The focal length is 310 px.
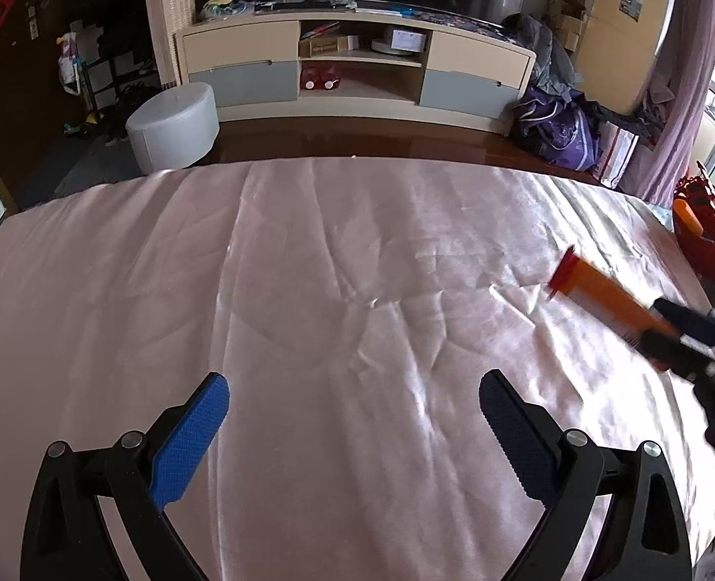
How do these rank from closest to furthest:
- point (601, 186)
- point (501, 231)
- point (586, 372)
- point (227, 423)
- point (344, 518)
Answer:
point (344, 518) < point (227, 423) < point (586, 372) < point (501, 231) < point (601, 186)

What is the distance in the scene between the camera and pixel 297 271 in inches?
8.17

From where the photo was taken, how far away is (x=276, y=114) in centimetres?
113.2

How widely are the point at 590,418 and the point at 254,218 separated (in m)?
0.294

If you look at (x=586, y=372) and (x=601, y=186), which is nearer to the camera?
(x=586, y=372)

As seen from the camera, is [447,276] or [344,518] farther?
[447,276]

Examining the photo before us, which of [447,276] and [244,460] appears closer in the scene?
[244,460]

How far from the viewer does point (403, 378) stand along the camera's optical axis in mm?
172

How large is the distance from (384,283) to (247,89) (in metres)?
1.224

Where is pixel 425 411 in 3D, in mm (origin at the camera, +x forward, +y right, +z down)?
(162, 38, 68)

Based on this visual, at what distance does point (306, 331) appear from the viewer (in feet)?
0.602

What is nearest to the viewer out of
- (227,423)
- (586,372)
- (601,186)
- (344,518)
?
(344,518)

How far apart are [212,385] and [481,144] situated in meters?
1.426

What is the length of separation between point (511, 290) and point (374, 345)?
0.380 feet

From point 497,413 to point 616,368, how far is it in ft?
0.612

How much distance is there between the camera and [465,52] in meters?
0.915

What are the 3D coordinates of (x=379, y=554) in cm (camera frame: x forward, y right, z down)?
(11.4, 1.1, 13.3)

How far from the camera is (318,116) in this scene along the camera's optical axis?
3.849ft

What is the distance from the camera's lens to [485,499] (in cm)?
13.3

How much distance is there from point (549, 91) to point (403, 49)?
0.729 m

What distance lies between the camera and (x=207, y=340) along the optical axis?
0.563 ft

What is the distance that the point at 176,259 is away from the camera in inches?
7.99

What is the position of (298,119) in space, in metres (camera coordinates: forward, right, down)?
(1.160, -0.251, -0.722)
